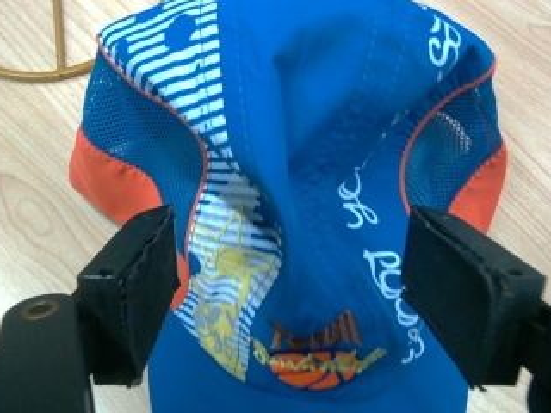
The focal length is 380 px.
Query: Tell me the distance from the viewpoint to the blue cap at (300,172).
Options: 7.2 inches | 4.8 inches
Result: 4.8 inches
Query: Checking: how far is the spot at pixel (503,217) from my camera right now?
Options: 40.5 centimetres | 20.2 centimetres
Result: 20.2 centimetres
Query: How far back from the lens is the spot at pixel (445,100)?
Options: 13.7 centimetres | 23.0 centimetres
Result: 13.7 centimetres
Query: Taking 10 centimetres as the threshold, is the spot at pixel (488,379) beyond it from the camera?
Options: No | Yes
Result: No
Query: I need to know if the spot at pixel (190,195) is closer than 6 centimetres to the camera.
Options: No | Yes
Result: No
